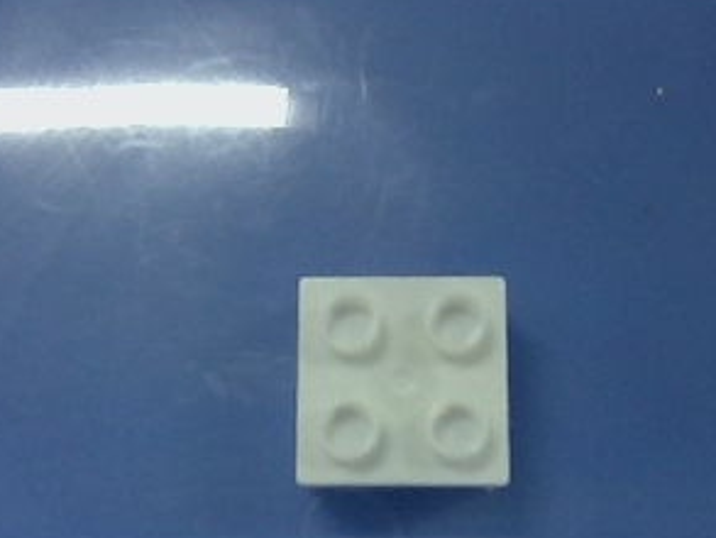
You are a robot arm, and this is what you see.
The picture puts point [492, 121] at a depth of 20.0 centimeters.
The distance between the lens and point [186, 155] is 20.1 centimeters.
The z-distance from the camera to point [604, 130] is 19.9 centimeters.
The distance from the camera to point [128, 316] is 19.5 centimeters.
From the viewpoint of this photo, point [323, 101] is 20.2 centimeters away.
